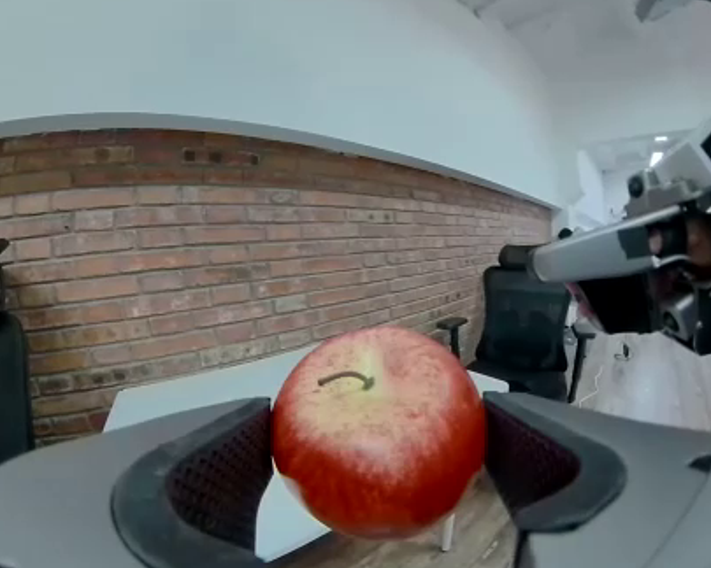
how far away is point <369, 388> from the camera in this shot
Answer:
Roughly 2.7 inches
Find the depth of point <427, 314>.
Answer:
Roughly 48.4 inches
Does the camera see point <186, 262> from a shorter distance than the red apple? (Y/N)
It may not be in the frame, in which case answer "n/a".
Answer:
N
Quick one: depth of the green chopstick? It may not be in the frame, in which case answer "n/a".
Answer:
n/a
